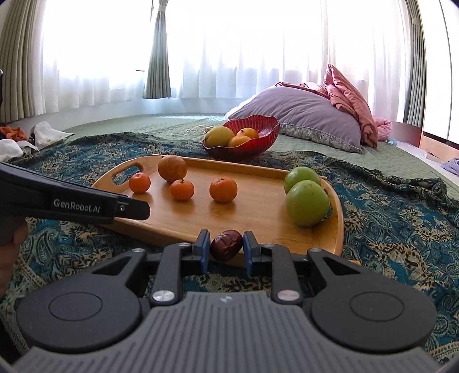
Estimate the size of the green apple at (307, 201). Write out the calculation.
Actual span ≈ 5.3 cm
Endpoints: (290, 217), (323, 189)
Apparent span = √((323 - 290)² + (217 - 189)²) = 43 px
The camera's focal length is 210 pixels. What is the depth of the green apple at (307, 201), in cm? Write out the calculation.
Distance = focal length × actual span / apparent span = 210 × 5.3 / 43 = 25.9 cm
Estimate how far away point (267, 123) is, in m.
0.595
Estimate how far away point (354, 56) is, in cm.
122.5
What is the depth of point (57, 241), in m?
0.200
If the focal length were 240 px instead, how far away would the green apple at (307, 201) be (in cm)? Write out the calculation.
Distance = focal length × actual span / apparent span = 240 × 5.3 / 43 = 29.6 cm
